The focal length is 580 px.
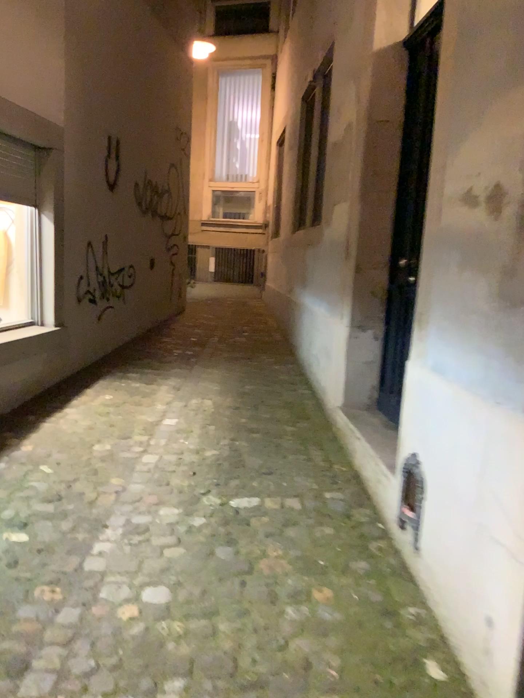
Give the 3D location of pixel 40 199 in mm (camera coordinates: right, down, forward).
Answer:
(-1399, -906, 3678)

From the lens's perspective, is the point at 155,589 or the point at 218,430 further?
the point at 218,430

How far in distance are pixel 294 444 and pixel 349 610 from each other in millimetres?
1387

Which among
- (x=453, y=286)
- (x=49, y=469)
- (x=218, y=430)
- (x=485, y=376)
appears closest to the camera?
(x=485, y=376)

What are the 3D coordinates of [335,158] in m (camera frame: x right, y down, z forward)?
(0.59, -1.44, 4.53)

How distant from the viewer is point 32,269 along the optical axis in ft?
13.0

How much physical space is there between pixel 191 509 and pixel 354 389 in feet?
4.17

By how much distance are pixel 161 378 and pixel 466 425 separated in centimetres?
288

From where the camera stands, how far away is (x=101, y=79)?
4246mm

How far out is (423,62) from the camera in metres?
2.98

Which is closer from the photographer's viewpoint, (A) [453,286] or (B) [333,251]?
(A) [453,286]

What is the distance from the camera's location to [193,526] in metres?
2.33

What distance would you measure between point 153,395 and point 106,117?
7.14ft

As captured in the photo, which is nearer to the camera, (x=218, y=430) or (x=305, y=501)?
(x=305, y=501)

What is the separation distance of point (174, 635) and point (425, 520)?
0.94 meters

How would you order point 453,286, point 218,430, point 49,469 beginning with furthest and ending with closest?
point 218,430, point 49,469, point 453,286

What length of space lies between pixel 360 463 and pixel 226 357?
231 cm

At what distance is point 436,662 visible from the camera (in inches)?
65.6

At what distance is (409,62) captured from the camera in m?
3.06

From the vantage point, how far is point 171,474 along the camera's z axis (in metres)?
2.77

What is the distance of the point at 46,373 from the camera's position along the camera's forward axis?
369 centimetres

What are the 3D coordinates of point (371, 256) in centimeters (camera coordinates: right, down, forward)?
(60, -47, 317)

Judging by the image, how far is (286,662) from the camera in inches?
64.8
